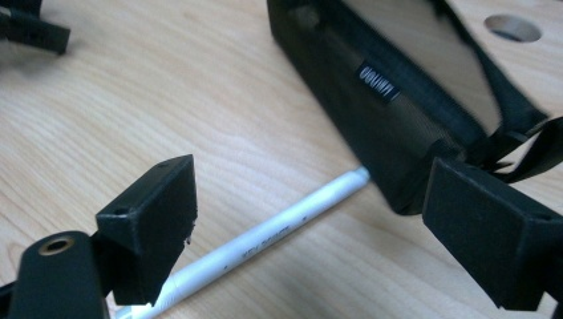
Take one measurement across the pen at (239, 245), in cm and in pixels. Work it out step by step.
True size ≈ 1.2 cm
Edge pixels: (235, 238), (248, 258)
Size in pixels = √((248 - 235)² + (258 - 238)²) = 24 px
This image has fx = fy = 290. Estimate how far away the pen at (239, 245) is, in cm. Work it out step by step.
Depth = focal length × true size / size in pixels = 290 × 1.2 / 24 = 14.5 cm
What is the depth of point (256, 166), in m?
0.186
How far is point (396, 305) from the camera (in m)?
0.139
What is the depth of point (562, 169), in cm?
18.2
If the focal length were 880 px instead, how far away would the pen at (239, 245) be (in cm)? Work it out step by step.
Depth = focal length × true size / size in pixels = 880 × 1.2 / 24 = 44.0 cm
